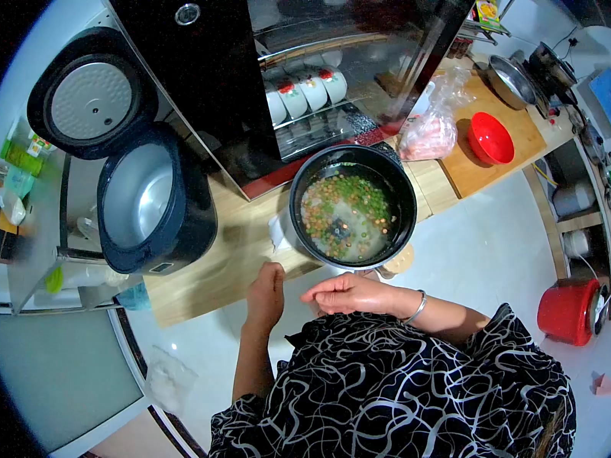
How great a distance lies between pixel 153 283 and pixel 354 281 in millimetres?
569

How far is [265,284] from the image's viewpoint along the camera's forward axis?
1.095ft

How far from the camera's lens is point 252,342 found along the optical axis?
0.337m

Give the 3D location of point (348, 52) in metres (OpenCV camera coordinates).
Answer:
(0.102, -0.477, 0.492)

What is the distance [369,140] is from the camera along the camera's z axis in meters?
0.587

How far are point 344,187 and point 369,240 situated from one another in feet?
0.429

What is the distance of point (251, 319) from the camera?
0.342m

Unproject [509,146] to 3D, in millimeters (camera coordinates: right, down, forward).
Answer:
(684, -288, 532)

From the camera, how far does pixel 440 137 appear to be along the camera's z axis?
509 mm

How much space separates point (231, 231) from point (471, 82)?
3.688 feet

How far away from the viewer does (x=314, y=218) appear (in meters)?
0.510

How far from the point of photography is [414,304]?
0.285 m

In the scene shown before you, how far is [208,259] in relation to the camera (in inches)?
21.83

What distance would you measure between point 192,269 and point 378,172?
512mm

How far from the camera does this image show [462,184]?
0.538m

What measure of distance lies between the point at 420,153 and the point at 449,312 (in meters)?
0.412

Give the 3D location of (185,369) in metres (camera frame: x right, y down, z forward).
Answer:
(-0.804, 0.898, 1.176)

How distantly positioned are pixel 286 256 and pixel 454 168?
51.5 cm
